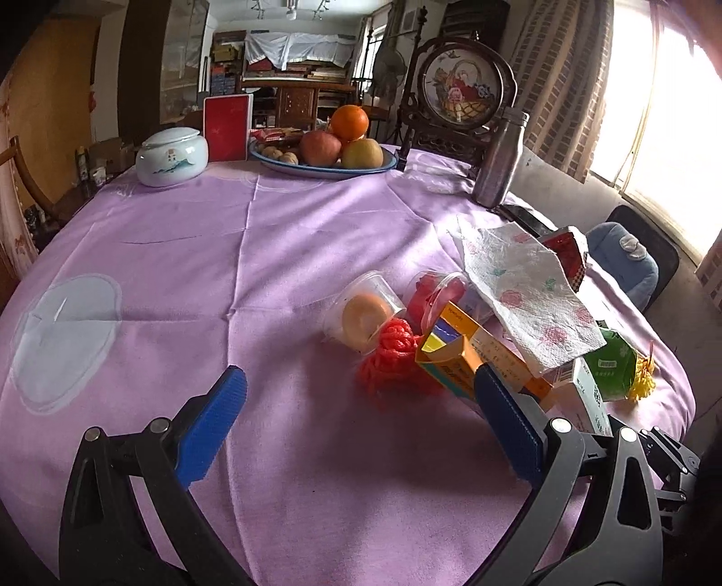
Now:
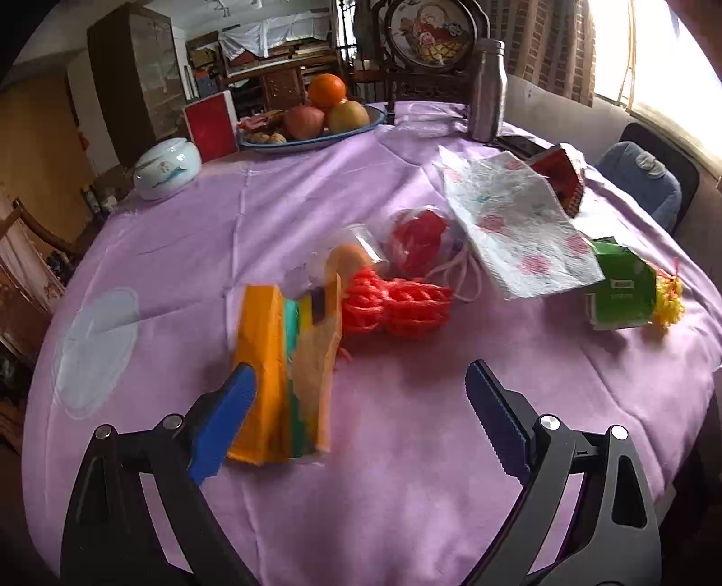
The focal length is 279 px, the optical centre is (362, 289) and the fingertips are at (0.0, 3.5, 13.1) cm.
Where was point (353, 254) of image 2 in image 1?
[375, 306]
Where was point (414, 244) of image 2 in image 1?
[435, 308]
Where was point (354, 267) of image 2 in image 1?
[376, 318]
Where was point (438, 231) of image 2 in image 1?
[458, 297]
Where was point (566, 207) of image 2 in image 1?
[570, 284]
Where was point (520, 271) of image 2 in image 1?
[544, 342]
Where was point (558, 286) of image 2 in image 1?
[577, 352]
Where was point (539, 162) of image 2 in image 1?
[550, 240]
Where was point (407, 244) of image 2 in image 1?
[431, 307]
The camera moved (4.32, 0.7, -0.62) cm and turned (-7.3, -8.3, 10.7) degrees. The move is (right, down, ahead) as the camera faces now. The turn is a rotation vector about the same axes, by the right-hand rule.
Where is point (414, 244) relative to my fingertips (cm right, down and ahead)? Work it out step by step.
Match in image 1: (435, 308)
Lens distortion: small
Corrected for the turn = (435, 308) rotated by (7.3, 8.3, -10.7) degrees = (479, 254)
Disparity in x = 479 - 414 = 65 px
Pixels from centre = 479 - 362 = 117 px
Depth = (focal length * move right - pixels from centre * move ahead) / disparity = (279 * 4.32 - 117 * (-0.62)) / 65 = (1205.28 - (-72.54)) / 65 = 1277.82 / 65 = 19.7 cm
Right of the camera = (x - centre x) * depth / focal length = (414 - 362) * 19.7 / 279 = 3.7 cm
Down from the camera = (y - centre y) * depth / focal length = (244 - 289) * 19.7 / 279 = -3.2 cm
From the fingertips = (right, down, depth) - fingertips = (3.7, -3.2, 19.7) - (0.0, 3.5, 13.1) = (3.7, -6.7, 6.6) cm
Would closing now pinch that exact spot? no
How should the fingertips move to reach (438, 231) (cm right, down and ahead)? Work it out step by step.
Match in image 1: (458, 297)
Lens distortion: small
Corrected for the turn = (458, 297) rotated by (7.3, 8.3, -10.7) degrees = (503, 238)
Disparity in x = 503 - 438 = 65 px
Pixels from centre = 503 - 362 = 141 px
Depth = (focal length * move right - pixels from centre * move ahead) / disparity = (279 * 4.32 - 141 * (-0.62)) / 65 = (1205.28 - (-87.42)) / 65 = 1292.7 / 65 = 19.9 cm
Right of the camera: about 5.7 cm
Down from the camera: about -4.3 cm
From the fingertips = (right, down, depth) - fingertips = (5.7, -4.3, 19.9) - (0.0, 3.5, 13.1) = (5.7, -7.8, 6.8) cm
Would closing now pinch that exact spot? no
